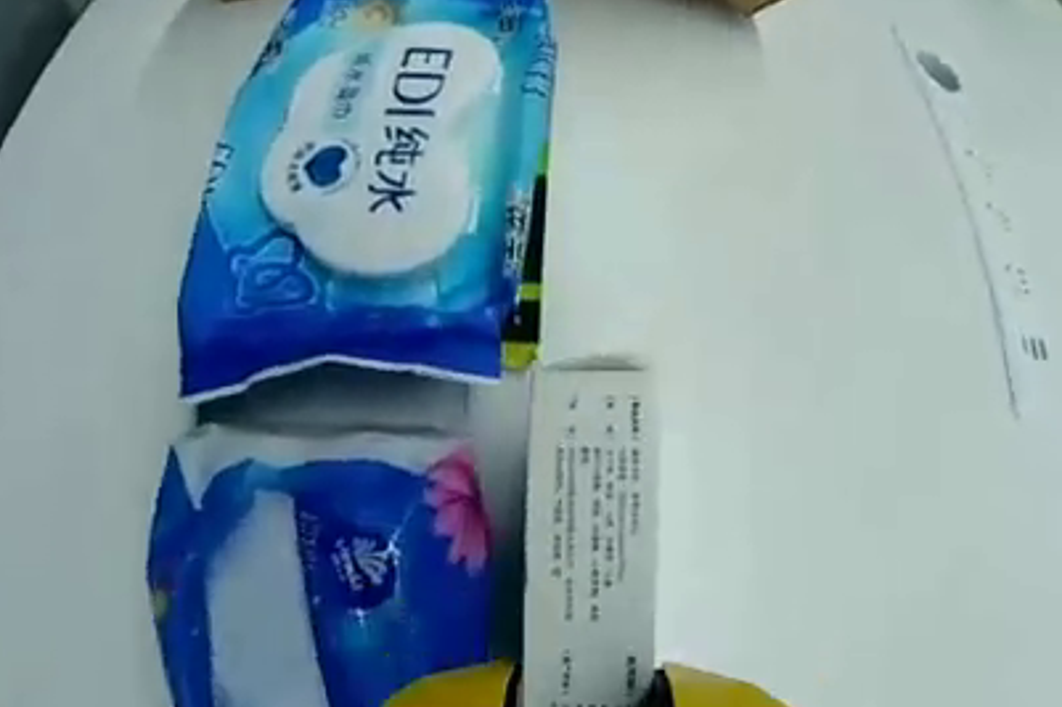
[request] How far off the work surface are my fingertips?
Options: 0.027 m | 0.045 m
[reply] 0.045 m
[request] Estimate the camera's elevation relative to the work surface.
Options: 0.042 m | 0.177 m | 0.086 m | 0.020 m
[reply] 0.177 m
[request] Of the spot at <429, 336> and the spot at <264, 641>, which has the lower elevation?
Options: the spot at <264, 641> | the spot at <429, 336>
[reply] the spot at <429, 336>
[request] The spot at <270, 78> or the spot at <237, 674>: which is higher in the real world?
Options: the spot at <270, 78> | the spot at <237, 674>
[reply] the spot at <237, 674>
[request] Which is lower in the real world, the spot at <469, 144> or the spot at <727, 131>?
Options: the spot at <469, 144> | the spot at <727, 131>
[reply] the spot at <727, 131>
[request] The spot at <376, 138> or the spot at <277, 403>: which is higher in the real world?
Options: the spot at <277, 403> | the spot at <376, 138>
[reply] the spot at <376, 138>
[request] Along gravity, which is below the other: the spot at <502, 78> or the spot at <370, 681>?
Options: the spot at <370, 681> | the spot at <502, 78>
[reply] the spot at <502, 78>
